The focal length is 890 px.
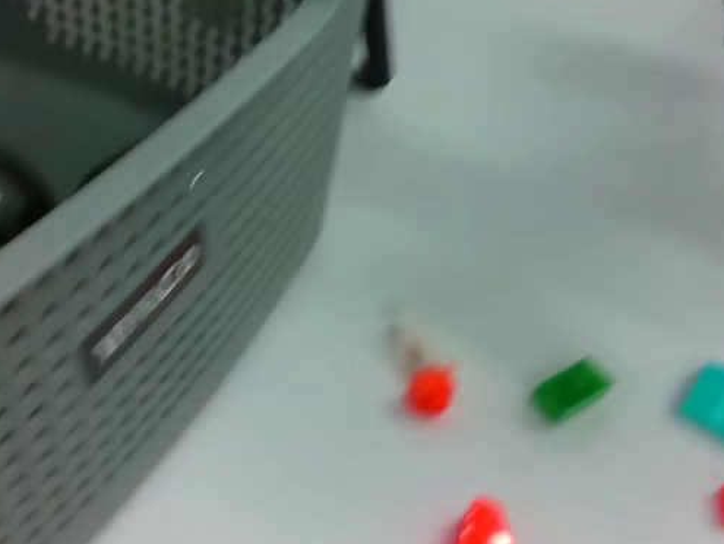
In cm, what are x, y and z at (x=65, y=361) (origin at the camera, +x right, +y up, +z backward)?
(-7.6, -2.3, -22.5)

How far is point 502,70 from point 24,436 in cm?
41.8

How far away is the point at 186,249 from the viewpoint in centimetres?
26.0

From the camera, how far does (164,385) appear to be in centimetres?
29.1

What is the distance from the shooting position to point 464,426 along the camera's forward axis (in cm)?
36.7

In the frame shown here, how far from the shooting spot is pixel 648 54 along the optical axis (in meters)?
0.60

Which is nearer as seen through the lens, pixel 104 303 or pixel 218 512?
pixel 104 303

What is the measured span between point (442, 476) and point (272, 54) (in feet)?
0.59

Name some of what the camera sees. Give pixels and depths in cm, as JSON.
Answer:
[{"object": "bin wall", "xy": [75, 281], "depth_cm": 21.2}]

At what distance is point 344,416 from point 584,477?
97 mm

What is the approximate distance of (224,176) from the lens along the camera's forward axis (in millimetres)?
264

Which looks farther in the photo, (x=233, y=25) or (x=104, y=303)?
(x=233, y=25)

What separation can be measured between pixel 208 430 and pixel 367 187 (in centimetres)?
17.2

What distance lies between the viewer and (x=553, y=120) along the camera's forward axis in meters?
0.53

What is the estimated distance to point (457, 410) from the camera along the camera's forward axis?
37.2 centimetres

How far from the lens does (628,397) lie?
15.39 inches

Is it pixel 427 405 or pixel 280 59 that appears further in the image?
pixel 427 405

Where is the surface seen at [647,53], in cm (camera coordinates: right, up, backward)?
(18.7, 14.4, -60.2)
